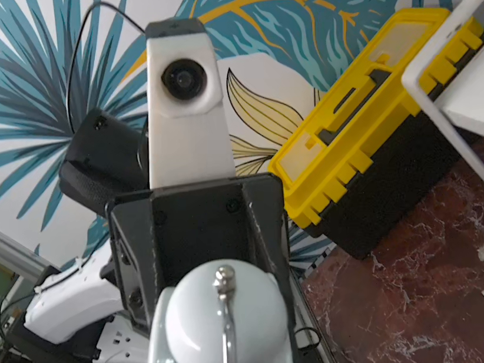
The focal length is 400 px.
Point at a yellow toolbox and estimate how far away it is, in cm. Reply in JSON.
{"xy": [364, 157], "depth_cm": 56.9}
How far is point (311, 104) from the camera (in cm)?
71.3
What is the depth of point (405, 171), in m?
0.60
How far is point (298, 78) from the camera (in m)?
0.69
